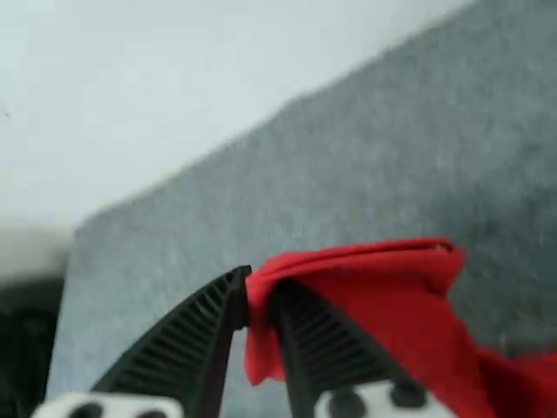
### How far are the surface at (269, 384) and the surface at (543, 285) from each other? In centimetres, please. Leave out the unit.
20.8

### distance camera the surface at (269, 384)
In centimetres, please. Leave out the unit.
31.6

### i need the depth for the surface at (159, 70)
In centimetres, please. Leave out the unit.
40.2

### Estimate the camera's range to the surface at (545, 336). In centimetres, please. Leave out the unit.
23.5

